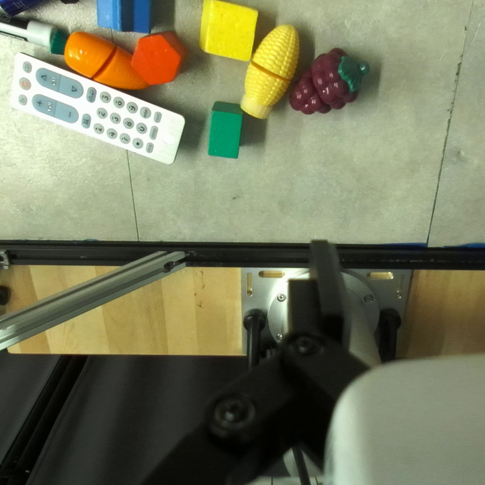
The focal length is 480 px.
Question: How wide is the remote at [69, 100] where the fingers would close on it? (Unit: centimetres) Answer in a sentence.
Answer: The span of the remote at [69, 100] from edge to edge is 4.6 centimetres.

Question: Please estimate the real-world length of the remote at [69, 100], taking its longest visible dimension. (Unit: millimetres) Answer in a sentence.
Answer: The object referred to as the remote at [69, 100] is roughly 149 millimetres long.

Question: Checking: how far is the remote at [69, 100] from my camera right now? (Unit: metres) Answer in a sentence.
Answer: Relative to the camera, the remote at [69, 100] sits at a depth of 0.418 metres.

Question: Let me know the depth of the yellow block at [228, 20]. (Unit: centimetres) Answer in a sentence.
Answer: The distance between the lens and the yellow block at [228, 20] is 38.2 centimetres.

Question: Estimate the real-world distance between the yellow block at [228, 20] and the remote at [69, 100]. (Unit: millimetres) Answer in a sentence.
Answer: The 3D distance between the yellow block at [228, 20] and the remote at [69, 100] comes to 155 millimetres.

